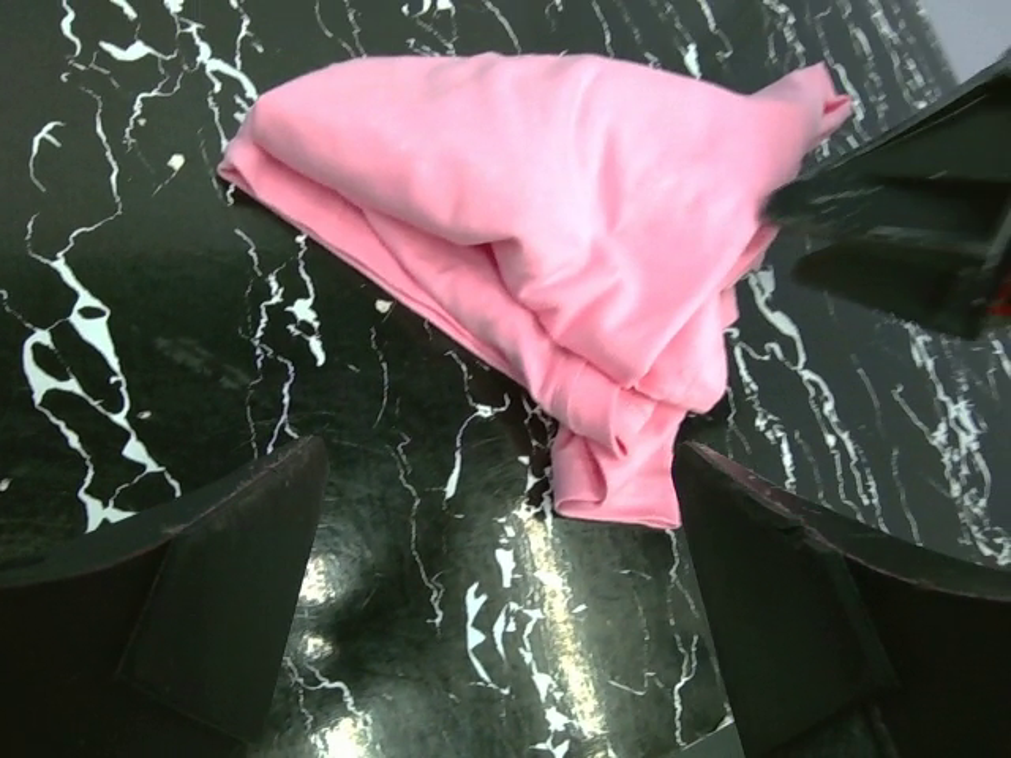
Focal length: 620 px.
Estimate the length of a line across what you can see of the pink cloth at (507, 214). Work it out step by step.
Actual span ≈ 23.0 cm
Endpoints: (252, 109), (735, 308)
Span in the image = √((735 - 252)² + (308 - 109)²) = 522 px
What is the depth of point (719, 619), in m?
0.120
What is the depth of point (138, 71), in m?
0.227
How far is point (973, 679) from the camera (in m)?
0.059
